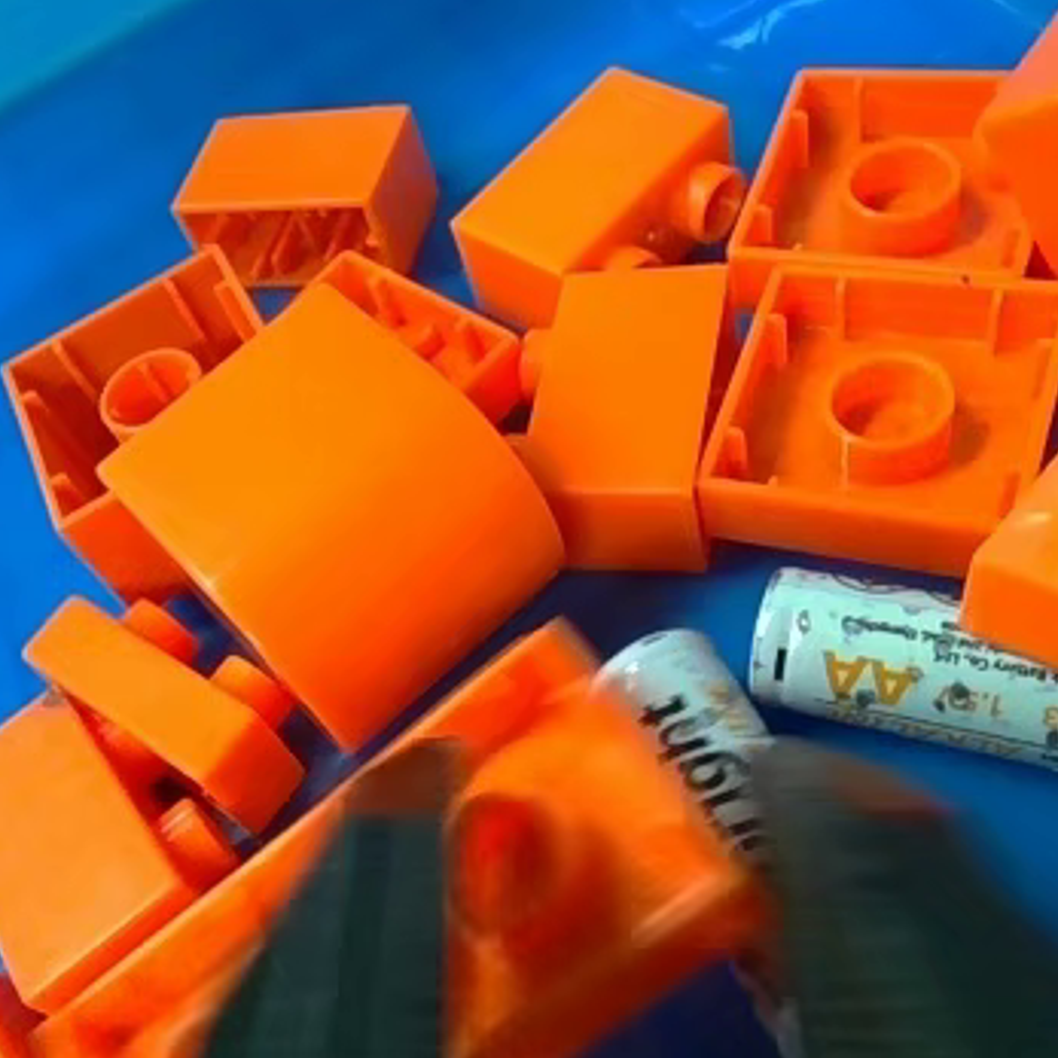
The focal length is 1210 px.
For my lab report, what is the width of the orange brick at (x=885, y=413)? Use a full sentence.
For the orange brick at (x=885, y=413), the width is 3 cm.
